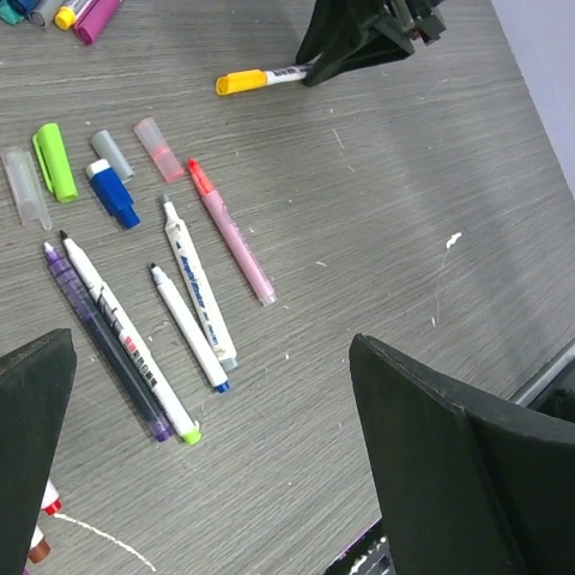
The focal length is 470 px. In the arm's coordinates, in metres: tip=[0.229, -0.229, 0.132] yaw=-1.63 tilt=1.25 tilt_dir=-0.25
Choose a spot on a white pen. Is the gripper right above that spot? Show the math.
White pen: at (200, 347)
Going straight down, the gripper lands at: (102, 381)
Offset right in the picture ≈ 0.053 m
Offset up in the picture ≈ 0.022 m
Picture right, in the arm's axes = (cos(yaw), sin(yaw)) = (cos(-1.63), sin(-1.63)) = (-0.059, -0.998)
Picture up, in the arm's axes = (-sin(yaw), cos(yaw)) = (0.998, -0.059)
Move = offset right * picture right + offset up * picture up = 0.053 * (-0.059, -0.998) + 0.022 * (0.998, -0.059) = (0.019, -0.054) m
New position = tip + move = (0.229, -0.229) + (0.019, -0.054) = (0.248, -0.283) m
Length of the move = sqrt(0.019^2 + (-0.054)^2) = 0.057 m
Lined up (within 0.02 m)? 0.057 >= 0.02, so no
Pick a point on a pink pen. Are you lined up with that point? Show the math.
Pink pen: at (213, 203)
Going straight down, the gripper lands at: (102, 381)
Offset right in the picture ≈ 0.056 m
Offset up in the picture ≈ 0.114 m
Picture right, in the arm's axes = (cos(yaw), sin(yaw)) = (cos(-1.63), sin(-1.63)) = (-0.059, -0.998)
Picture up, in the arm's axes = (-sin(yaw), cos(yaw)) = (0.998, -0.059)
Move = offset right * picture right + offset up * picture up = 0.056 * (-0.059, -0.998) + 0.114 * (0.998, -0.059) = (0.110, -0.063) m
New position = tip + move = (0.229, -0.229) + (0.110, -0.063) = (0.339, -0.292) m
Length of the move = sqrt(0.110^2 + (-0.063)^2) = 0.127 m
Lined up (within 0.02 m)? 0.127 >= 0.02, so no
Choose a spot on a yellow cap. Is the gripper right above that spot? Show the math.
Yellow cap: at (246, 80)
Going straight down, the gripper lands at: (102, 381)
Offset right in the picture ≈ 0.075 m
Offset up in the picture ≈ 0.210 m
Picture right, in the arm's axes = (cos(yaw), sin(yaw)) = (cos(-1.63), sin(-1.63)) = (-0.059, -0.998)
Picture up, in the arm's axes = (-sin(yaw), cos(yaw)) = (0.998, -0.059)
Move = offset right * picture right + offset up * picture up = 0.075 * (-0.059, -0.998) + 0.210 * (0.998, -0.059) = (0.205, -0.087) m
New position = tip + move = (0.229, -0.229) + (0.205, -0.087) = (0.434, -0.316) m
Length of the move = sqrt(0.205^2 + (-0.087)^2) = 0.223 m
Lined up (within 0.02 m)? 0.223 >= 0.02, so no
